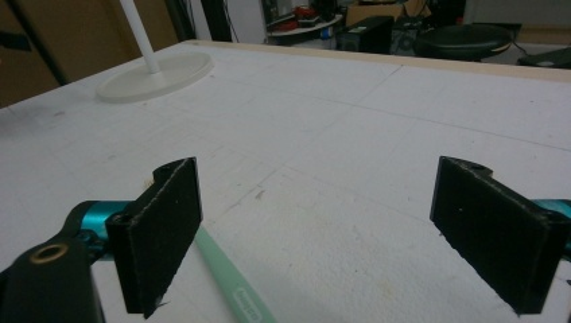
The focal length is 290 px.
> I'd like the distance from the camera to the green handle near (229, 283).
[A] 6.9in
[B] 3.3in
A
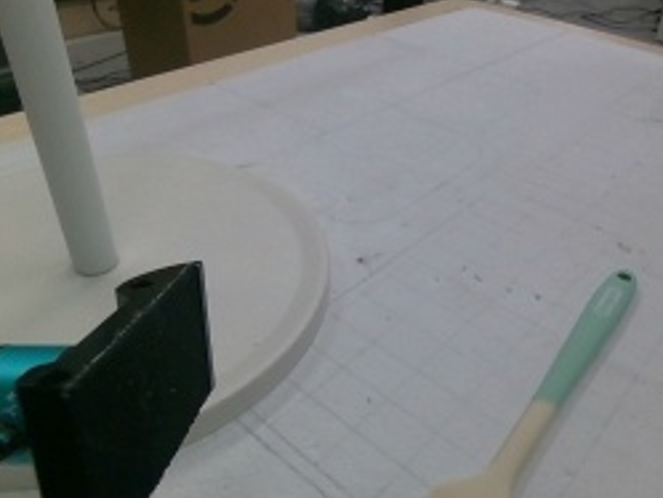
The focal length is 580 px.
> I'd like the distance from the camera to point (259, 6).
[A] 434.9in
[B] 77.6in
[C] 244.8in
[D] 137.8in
B
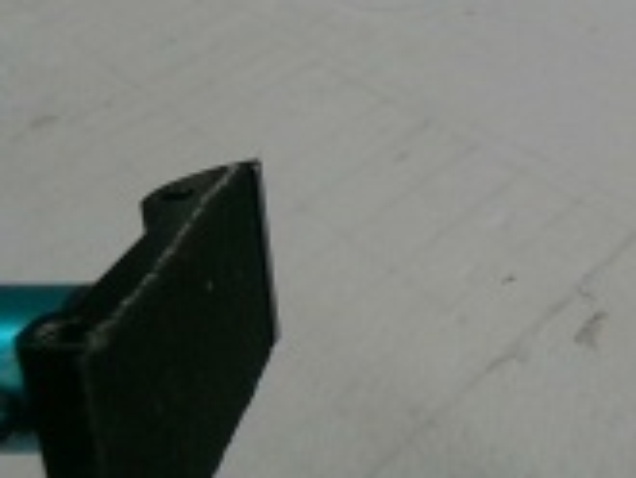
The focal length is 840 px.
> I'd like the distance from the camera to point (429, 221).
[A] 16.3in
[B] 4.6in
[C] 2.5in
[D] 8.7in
D
